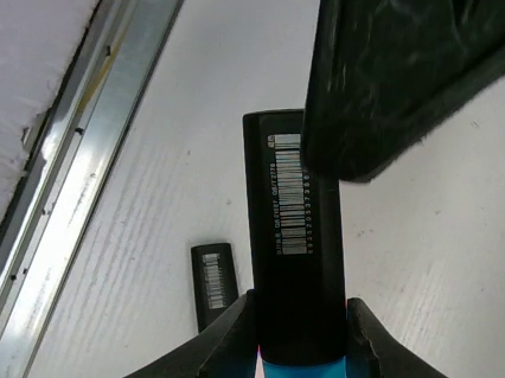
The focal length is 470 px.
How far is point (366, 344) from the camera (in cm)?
10.4
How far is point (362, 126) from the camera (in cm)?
8.4
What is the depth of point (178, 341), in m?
0.284
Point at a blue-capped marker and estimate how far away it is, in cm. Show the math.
Position in the image: (296, 263)
Opposite edges: (254, 280), (342, 274)
Apparent size = √((342 - 254)² + (280 - 274)²) = 88 px
Physical size ≈ 2.6 cm
Depth = focal length × physical size / apparent size = 470 × 2.6 / 88 = 13.9 cm
